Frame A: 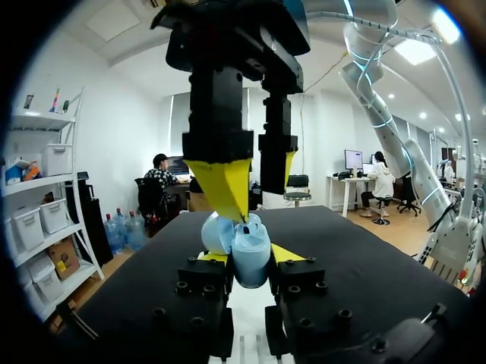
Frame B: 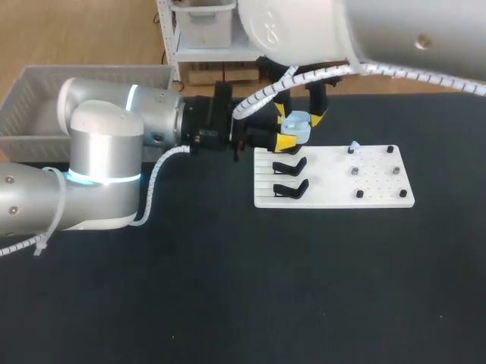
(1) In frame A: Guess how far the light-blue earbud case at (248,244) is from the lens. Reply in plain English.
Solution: The range from the camera to the light-blue earbud case at (248,244) is 0.3 ft.
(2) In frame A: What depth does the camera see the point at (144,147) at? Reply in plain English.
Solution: The point at (144,147) is at a depth of 7.7 ft.
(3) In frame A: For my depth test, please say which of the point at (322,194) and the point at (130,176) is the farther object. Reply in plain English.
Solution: In terms of distance to the camera, between the point at (322,194) and the point at (130,176) the larger belongs to the point at (322,194).
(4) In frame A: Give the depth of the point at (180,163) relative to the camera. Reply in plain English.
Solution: The camera's distance to the point at (180,163) comes out to 8.6 ft.
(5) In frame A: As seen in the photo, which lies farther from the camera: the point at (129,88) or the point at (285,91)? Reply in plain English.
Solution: From the camera's viewpoint, the farther of the point at (129,88) and the point at (285,91) is the point at (129,88).
